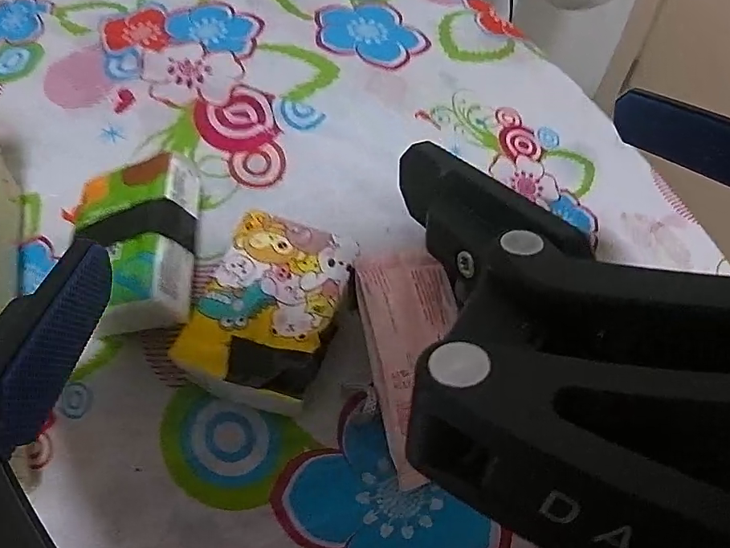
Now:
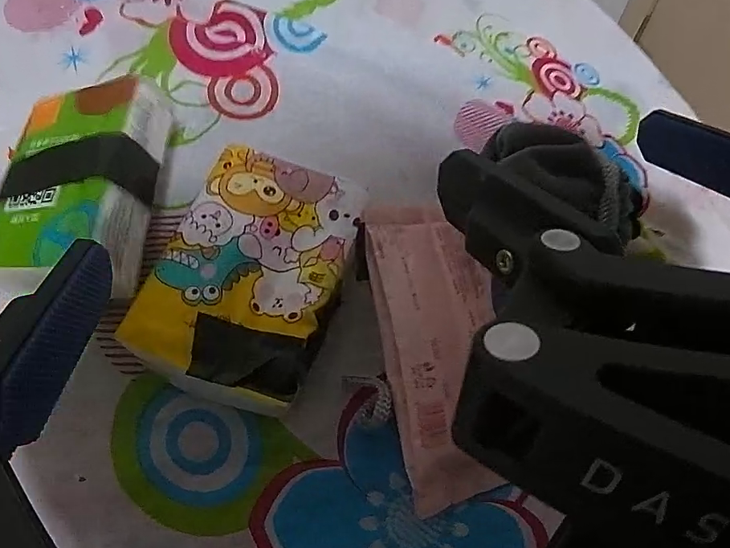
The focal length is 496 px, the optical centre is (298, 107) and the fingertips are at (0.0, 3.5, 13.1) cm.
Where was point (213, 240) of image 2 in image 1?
[240, 283]
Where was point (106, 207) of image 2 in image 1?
[160, 254]
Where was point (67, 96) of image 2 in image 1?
[115, 173]
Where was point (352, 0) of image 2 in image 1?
[346, 82]
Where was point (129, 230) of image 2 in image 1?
[179, 271]
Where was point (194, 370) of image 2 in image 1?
[230, 377]
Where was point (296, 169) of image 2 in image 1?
[302, 228]
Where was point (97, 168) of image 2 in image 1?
[149, 226]
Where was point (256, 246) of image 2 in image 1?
[272, 286]
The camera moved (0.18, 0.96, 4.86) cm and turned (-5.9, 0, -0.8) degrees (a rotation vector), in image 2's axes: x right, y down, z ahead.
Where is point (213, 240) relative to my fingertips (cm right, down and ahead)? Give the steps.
Match in image 1: (240, 283)
Lens distortion: small
Corrected for the turn = (240, 283) rotated by (5.9, 0, 0.8) degrees = (240, 227)
Shift in x = 240 - 213 = 27 px
Pixels from centre = 240 - 298 = -58 px
Depth = (focal length · move right - pixels from centre · move ahead) / shift = (496 · 0.18 - (-58) · 4.86) / 27 = (89.28 - (-281.88)) / 27 = 371.16 / 27 = 13.7 cm
Right of the camera = (x - centre x) · depth / focal length = (213 - 298) · 13.7 / 496 = -2.3 cm
Down from the camera = (y - centre y) · depth / focal length = (240 - 107) · 13.7 / 496 = 3.7 cm
From the fingertips = (right, down, depth) - fingertips = (-2.3, 3.7, 13.7) - (0.0, 3.5, 13.1) = (-2.3, 0.2, 0.6) cm
Would closing now pinch that exact spot? maybe
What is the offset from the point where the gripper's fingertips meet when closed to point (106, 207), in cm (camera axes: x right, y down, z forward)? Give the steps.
Match in image 1: (160, 254)
Lens distortion: significant, but it mostly cancels in the depth
Corrected for the turn = (160, 254) rotated by (5.9, 0, 0.8) degrees = (162, 198)
Shift in x = 162 - 106 = 56 px
Pixels from centre = 162 - 298 = -136 px
Depth = (focal length · move right - pixels from centre · move ahead) / shift = (496 · 0.18 - (-136) · 4.86) / 56 = (89.28 - (-660.96)) / 56 = 750.24 / 56 = 13.4 cm
Right of the camera ≈ -5.6 cm
Down from the camera ≈ 2.9 cm
From the fingertips = (right, down, depth) - fingertips = (-5.6, 2.9, 13.4) - (0.0, 3.5, 13.1) = (-5.6, -0.6, 0.3) cm
Would closing now pinch that exact spot? no
